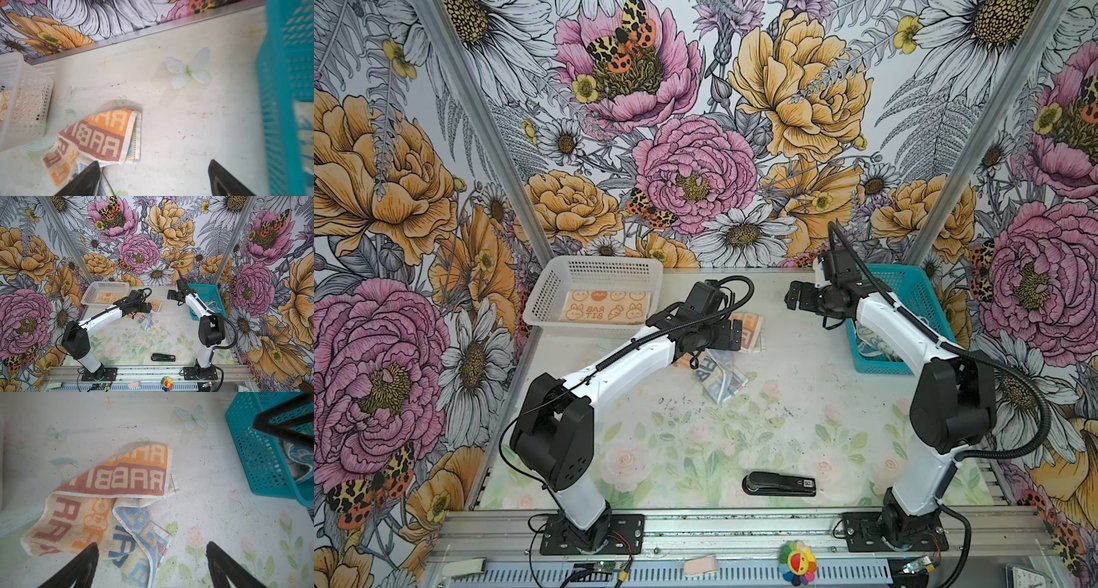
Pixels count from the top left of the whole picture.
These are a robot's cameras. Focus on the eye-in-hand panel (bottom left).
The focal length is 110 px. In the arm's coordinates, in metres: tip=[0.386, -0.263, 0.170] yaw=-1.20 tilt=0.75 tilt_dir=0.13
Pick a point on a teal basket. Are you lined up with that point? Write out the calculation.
Teal basket: pixel (258, 459)
Where the gripper would land if it went straight down: (137, 532)
Error right in the picture ≈ 0.319 m
Error up in the picture ≈ 0.166 m
Picture right, in the arm's axes = (cos(yaw), sin(yaw)) = (cos(-1.20), sin(-1.20)) = (0.362, -0.932)
Picture up, in the arm's axes = (-sin(yaw), cos(yaw)) = (0.932, 0.362)
Move = error right * picture right + error up * picture up = 0.319 * (0.362, -0.932) + 0.166 * (0.932, 0.362) = (0.270, -0.237) m
Target = tip + move = (0.386, -0.263) + (0.270, -0.237) = (0.656, -0.500) m
Distance to move = sqrt(0.270^2 + (-0.237)^2) = 0.359 m
Lined up (within 0.02 m)? 0.359 >= 0.02, so no
